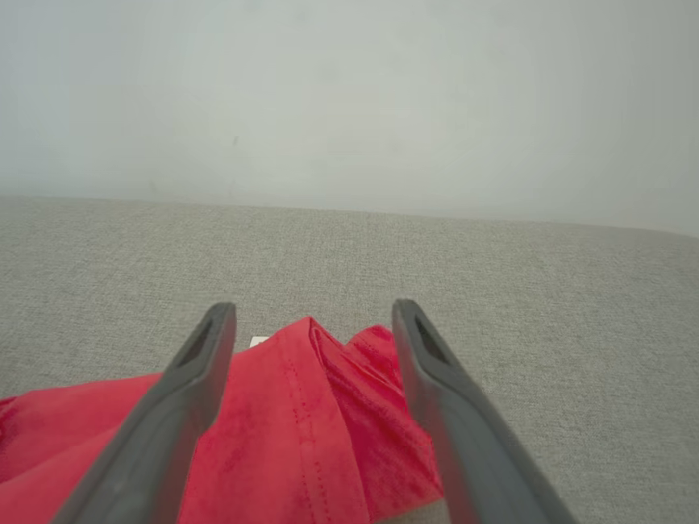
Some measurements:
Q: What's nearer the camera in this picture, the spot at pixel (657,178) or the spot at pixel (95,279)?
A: The spot at pixel (95,279) is nearer.
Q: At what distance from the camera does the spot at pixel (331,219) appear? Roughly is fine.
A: Close to 34cm.
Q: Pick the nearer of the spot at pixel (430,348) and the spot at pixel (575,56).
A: That's the spot at pixel (430,348).
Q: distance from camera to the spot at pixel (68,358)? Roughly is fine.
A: Roughly 20cm.
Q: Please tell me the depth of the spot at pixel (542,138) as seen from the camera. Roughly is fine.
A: Looks like 43cm.
